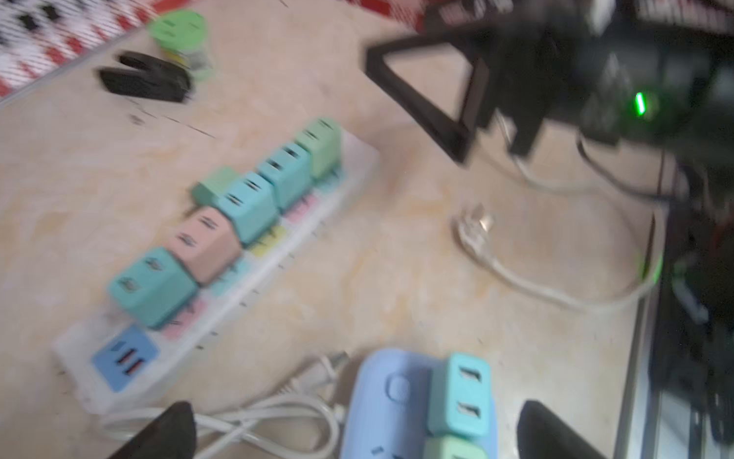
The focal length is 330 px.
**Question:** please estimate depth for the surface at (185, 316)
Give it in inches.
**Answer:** 9.5 in

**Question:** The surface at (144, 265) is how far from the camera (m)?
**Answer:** 0.214 m

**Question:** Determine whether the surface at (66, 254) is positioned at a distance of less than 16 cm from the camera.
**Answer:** no

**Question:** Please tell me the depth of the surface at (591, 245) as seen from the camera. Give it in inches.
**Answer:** 13.3 in

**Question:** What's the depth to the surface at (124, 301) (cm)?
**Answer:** 20.1 cm

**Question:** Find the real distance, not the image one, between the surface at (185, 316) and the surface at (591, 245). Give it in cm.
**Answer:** 37.6 cm

